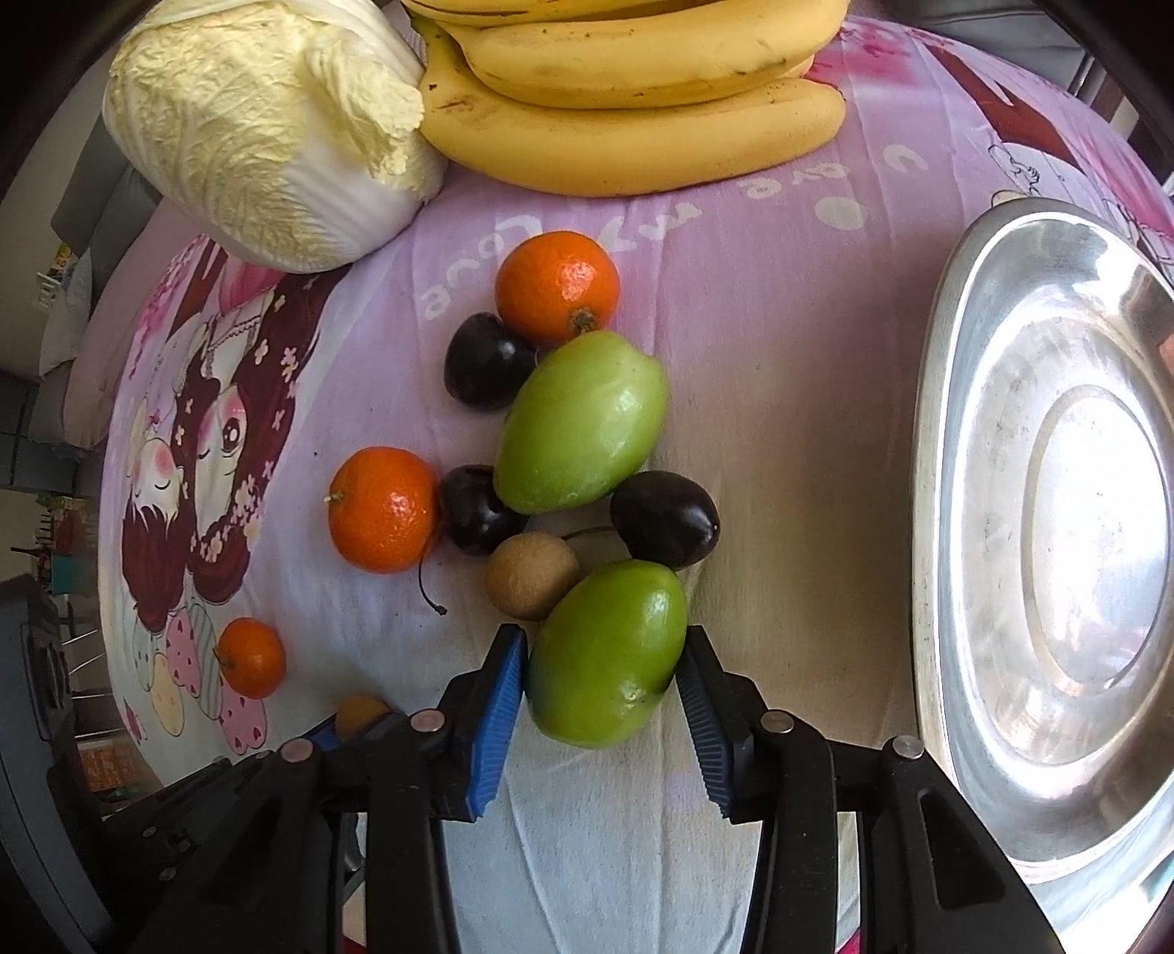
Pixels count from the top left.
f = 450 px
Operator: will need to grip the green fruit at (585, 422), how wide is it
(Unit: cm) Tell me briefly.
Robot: Measured across, the green fruit at (585, 422) comes to 3.6cm.
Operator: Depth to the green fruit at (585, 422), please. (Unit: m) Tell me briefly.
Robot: Relative to the camera, the green fruit at (585, 422) sits at a depth of 0.105m.
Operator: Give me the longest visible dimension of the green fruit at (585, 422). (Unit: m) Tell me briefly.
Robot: The longest measurement of the green fruit at (585, 422) is around 0.051m.
